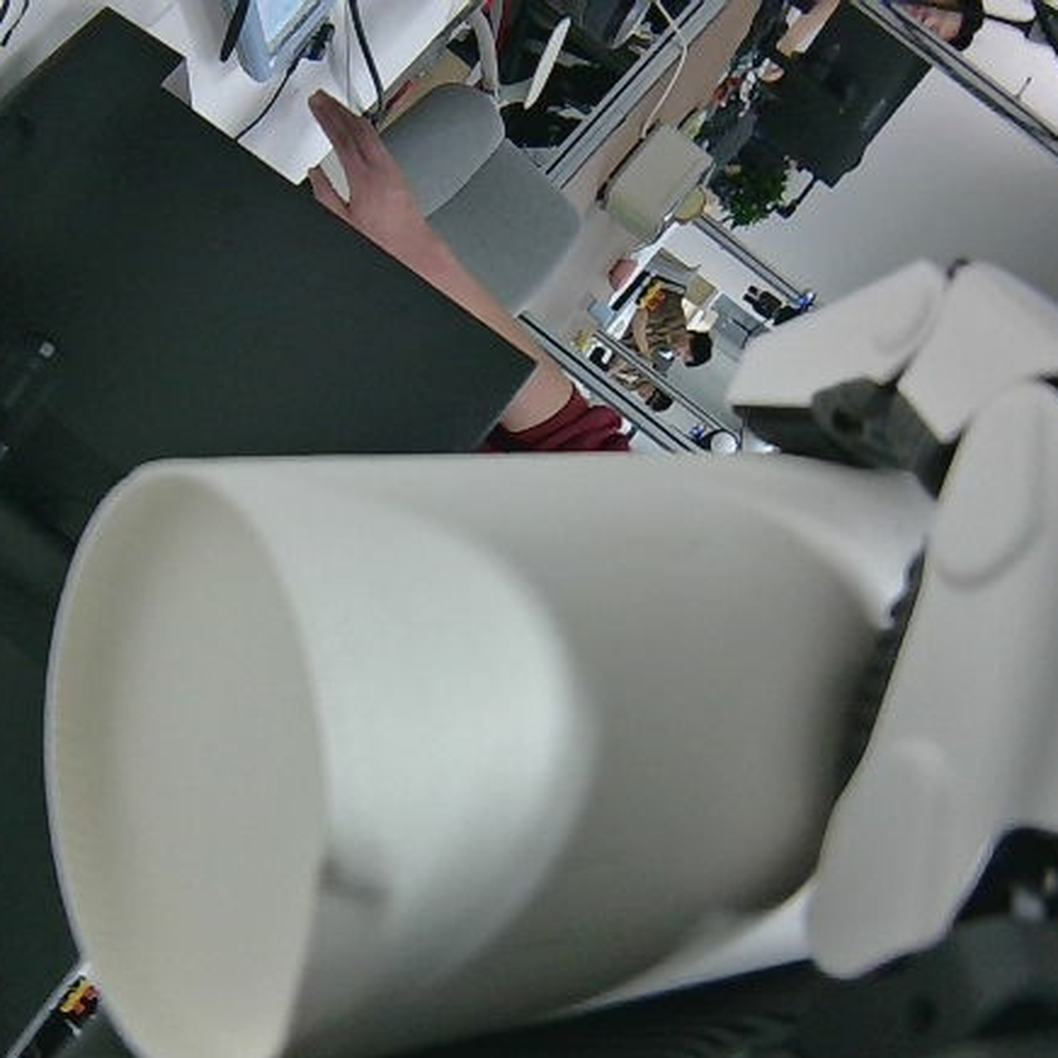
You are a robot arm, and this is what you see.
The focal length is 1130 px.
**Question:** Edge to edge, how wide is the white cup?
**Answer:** 5.4 cm.

